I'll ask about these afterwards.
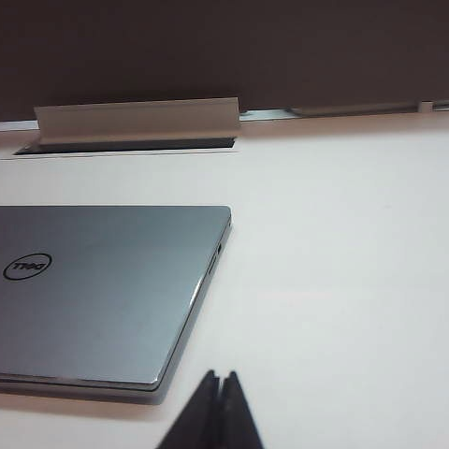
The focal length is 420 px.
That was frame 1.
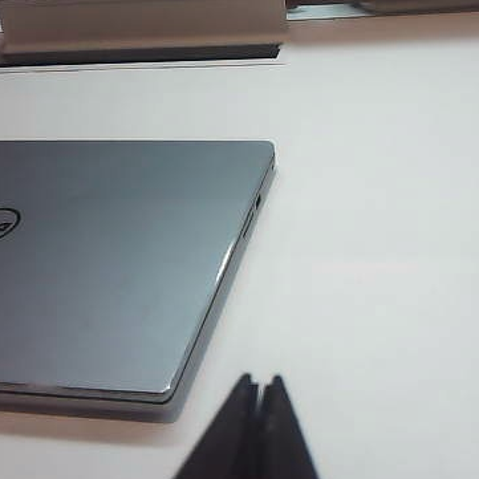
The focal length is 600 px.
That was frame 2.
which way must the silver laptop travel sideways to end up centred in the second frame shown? right
